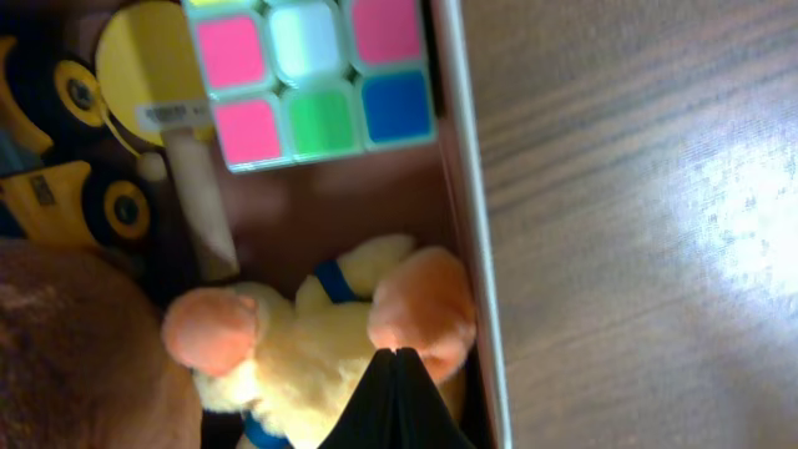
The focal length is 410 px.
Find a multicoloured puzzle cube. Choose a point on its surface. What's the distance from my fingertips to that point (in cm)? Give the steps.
Where the fingertips would meet: pixel (396, 368), depth ~ 9.5 cm
Multicoloured puzzle cube: pixel (314, 64), depth ~ 9.8 cm
Forward = object depth - fingertip depth = 9.8 - 9.5 = 0.3 cm
Right of the fingertips ~ -2.0 cm
Down from the fingertips ~ -7.3 cm
Distance = sqrt(forward**2 + right**2 + down**2) = sqrt(0.3**2 + (-2.0)**2 + (-7.3)**2) = 7.6 cm
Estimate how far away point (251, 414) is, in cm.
14.8
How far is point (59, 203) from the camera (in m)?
0.130
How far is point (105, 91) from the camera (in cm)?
14.9
